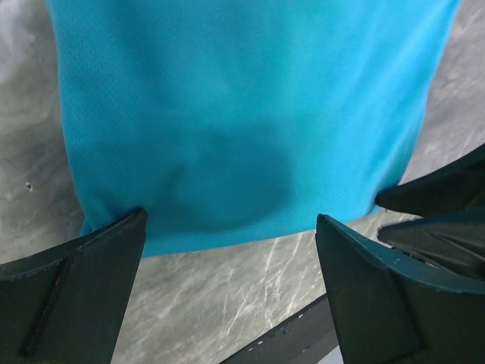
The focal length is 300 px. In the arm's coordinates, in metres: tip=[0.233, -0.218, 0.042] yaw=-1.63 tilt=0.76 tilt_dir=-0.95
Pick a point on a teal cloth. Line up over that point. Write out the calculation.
Teal cloth: at (241, 119)
Where the gripper would land: (209, 203)
Error right in the picture ~ 0.020 m
Error up in the picture ~ 0.043 m
Picture right, in the arm's axes = (cos(yaw), sin(yaw)) = (cos(-1.63), sin(-1.63)) = (-0.059, -0.998)
Picture up, in the arm's axes = (-sin(yaw), cos(yaw)) = (0.998, -0.059)
Move = error right * picture right + error up * picture up = 0.020 * (-0.059, -0.998) + 0.043 * (0.998, -0.059) = (0.042, -0.022) m
New position = tip + move = (0.233, -0.218) + (0.042, -0.022) = (0.275, -0.240) m
Distance to move = sqrt(0.042**2 + (-0.022)**2) = 0.047 m
Already lined up (within 0.02 m)? 0.047 >= 0.02, so no
